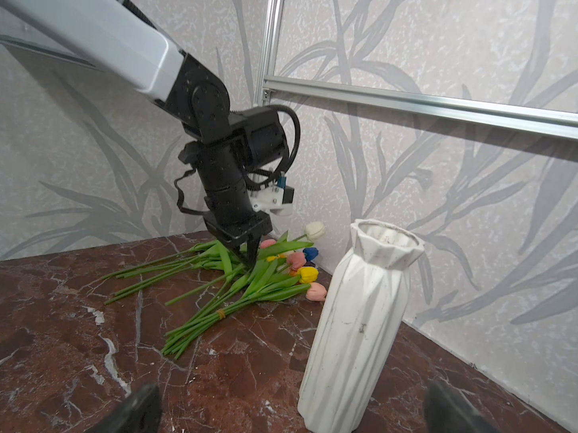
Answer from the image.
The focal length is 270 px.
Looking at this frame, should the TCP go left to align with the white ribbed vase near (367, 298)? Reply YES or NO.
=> NO
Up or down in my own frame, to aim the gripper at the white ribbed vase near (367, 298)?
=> down
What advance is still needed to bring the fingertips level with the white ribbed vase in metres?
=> approximately 0.138m
